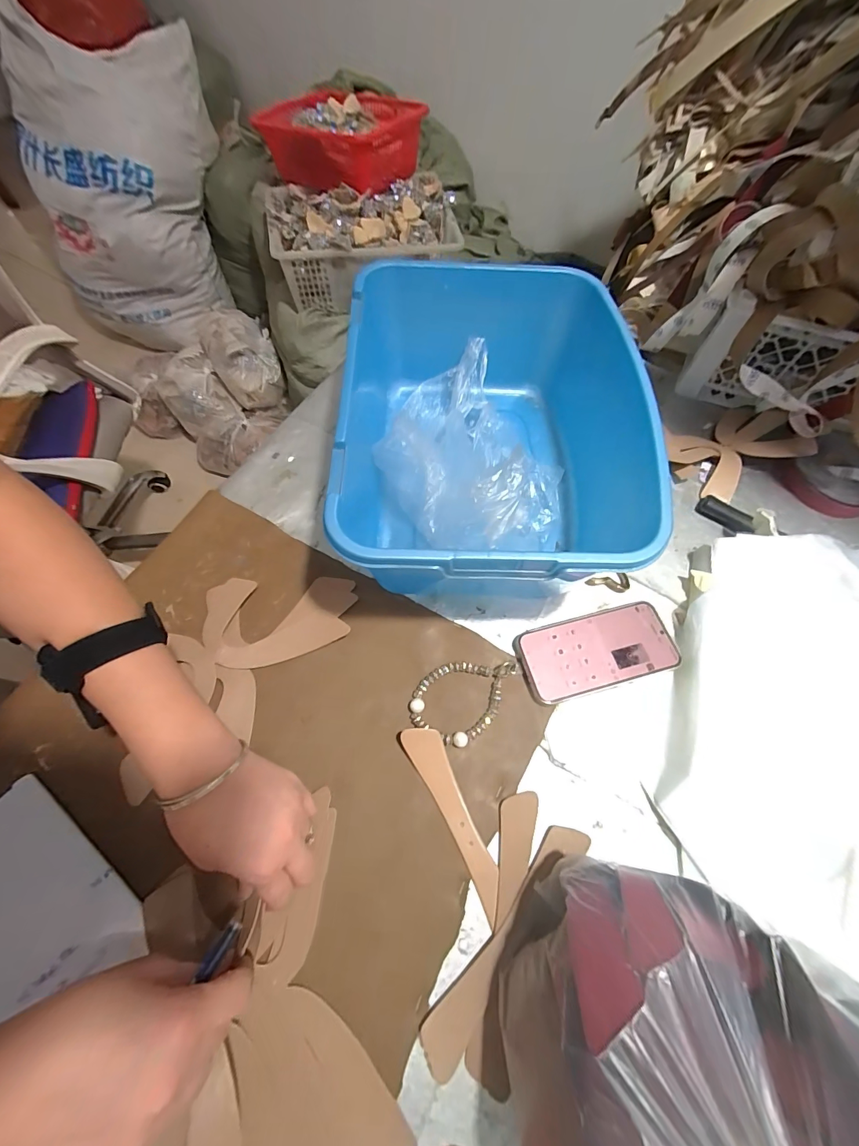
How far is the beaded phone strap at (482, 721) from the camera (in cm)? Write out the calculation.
Opposite edges: (411, 724), (518, 664)
True size parallel to the image plane ~ 12.0 cm
Size in the image = sqrt((518 - 411)**2 + (724 - 664)**2) = 123 px
Focal length ~ 390 px
Distance = focal length * true size / size in the image = 390 * 12.0 / 123 = 38.0 cm
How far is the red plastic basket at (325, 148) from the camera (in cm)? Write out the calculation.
Opposite edges: (250, 123), (420, 134)
True size parallel to the image plane ~ 44.7 cm
Size in the image = sqrt((420 - 250)**2 + (134 - 123)**2) = 170 px
Distance = focal length * true size / size in the image = 390 * 44.7 / 170 = 102.5 cm
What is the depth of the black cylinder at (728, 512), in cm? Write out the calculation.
Opposite edges: (697, 502), (754, 531)
True size parallel to the image plane ~ 7.8 cm
Size in the image = sqrt((754 - 697)**2 + (531 - 502)**2) = 64 px
Distance = focal length * true size / size in the image = 390 * 7.8 / 64 = 47.5 cm
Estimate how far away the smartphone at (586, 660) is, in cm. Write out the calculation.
Opposite edges: (523, 673), (667, 629)
True size parallel to the image plane ~ 15.5 cm
Size in the image = sqrt((667 - 523)**2 + (673 - 629)**2) = 151 px
Distance = focal length * true size / size in the image = 390 * 15.5 / 151 = 40.0 cm
